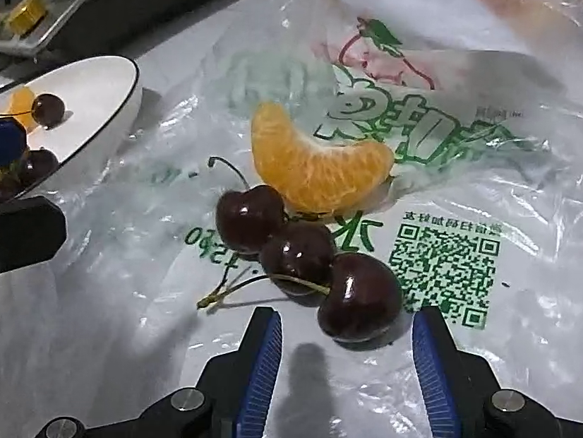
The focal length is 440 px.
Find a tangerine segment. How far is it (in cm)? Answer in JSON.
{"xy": [315, 179], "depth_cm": 17.4}
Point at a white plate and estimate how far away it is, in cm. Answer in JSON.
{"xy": [99, 90], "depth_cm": 28.3}
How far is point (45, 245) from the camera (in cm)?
9.9
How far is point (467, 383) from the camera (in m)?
0.084
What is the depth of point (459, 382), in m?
0.085
